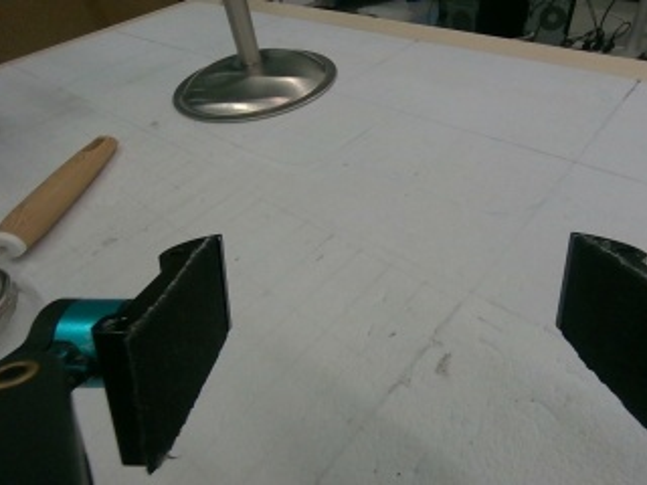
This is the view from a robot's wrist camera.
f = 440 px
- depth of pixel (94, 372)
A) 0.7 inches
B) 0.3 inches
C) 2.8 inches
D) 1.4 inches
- C
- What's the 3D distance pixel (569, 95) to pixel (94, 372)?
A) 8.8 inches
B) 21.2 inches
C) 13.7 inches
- C
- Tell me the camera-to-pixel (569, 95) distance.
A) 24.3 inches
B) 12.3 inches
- B
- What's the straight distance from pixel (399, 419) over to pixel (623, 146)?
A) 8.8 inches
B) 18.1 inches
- A
